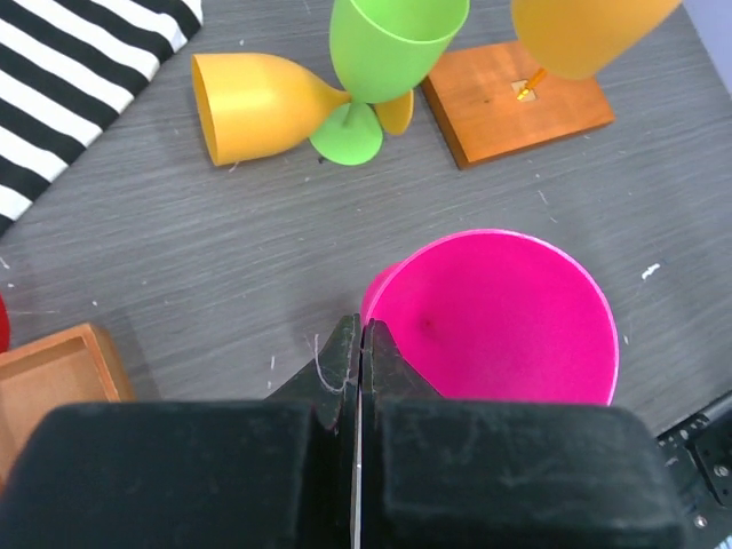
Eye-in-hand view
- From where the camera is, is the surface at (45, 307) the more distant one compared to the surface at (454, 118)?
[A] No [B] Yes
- A
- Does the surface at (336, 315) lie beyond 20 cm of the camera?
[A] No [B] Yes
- B
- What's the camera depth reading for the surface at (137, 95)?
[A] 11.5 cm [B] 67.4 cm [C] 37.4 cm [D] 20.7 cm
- C
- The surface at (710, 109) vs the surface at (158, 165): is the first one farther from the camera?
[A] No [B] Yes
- B
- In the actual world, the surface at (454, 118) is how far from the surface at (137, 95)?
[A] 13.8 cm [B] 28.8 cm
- B
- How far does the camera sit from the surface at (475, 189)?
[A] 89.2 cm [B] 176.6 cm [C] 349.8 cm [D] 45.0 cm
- D
